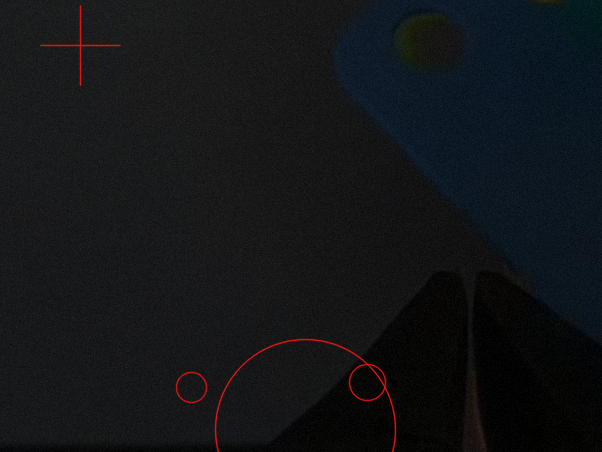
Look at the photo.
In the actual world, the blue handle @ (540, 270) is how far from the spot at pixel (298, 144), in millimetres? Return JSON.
{"result_mm": 70}
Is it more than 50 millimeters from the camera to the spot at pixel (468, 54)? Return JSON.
{"result": true}
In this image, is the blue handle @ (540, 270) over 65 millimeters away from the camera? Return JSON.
{"result": true}
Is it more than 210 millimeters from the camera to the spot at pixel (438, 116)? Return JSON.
{"result": false}
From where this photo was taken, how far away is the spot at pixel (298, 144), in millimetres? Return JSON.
{"result_mm": 151}
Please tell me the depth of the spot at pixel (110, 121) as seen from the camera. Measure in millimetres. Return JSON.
{"result_mm": 144}
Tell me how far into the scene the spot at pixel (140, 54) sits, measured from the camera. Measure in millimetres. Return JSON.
{"result_mm": 146}
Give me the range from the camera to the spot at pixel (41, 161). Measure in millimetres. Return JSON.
{"result_mm": 142}
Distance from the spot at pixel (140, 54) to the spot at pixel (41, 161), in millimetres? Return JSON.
{"result_mm": 28}
